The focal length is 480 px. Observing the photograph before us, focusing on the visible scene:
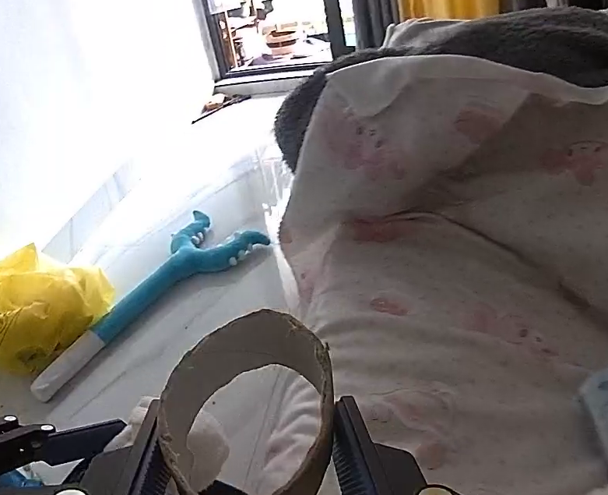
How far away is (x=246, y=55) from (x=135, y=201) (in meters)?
1.604

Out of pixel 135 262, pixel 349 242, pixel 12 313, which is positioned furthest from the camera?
pixel 135 262

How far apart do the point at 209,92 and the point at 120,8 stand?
31.02 inches

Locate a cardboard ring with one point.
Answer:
(246,429)

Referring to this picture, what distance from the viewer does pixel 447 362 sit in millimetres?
255

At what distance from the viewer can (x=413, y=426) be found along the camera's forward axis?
0.732ft

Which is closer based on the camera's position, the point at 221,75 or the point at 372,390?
the point at 372,390

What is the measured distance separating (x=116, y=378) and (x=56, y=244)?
1.759 ft

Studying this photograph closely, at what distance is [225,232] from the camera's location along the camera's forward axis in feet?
4.106

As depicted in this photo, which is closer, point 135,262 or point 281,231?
point 281,231

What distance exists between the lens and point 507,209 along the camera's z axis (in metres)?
0.312

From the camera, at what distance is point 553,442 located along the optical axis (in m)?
0.202

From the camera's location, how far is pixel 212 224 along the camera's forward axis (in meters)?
1.293

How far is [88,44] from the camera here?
1.326 m

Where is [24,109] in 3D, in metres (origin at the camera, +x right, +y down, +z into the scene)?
(-0.726, -0.382, 1.074)

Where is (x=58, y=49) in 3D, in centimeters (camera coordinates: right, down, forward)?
(-70.2, -60.2, 119.3)

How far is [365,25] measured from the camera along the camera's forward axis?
1760 millimetres

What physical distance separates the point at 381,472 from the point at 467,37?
0.319m
